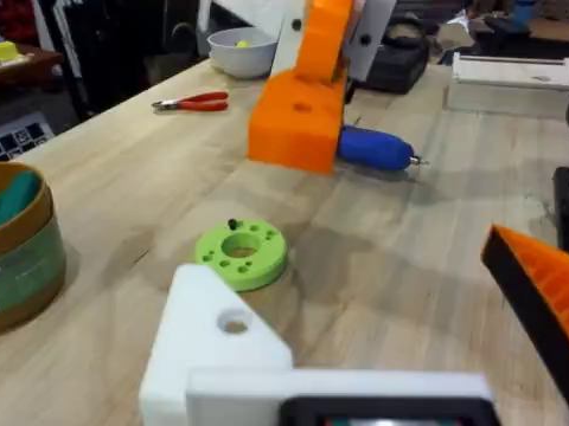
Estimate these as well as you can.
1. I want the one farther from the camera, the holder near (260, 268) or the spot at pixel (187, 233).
the spot at pixel (187, 233)
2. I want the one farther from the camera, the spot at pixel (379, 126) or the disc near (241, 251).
the spot at pixel (379, 126)
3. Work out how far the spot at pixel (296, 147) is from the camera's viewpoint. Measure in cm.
18.2 centimeters
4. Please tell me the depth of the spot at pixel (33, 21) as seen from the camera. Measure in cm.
338.4 centimeters
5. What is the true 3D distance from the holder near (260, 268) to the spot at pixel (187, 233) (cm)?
11.6 centimeters
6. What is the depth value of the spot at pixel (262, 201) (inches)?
20.2 inches
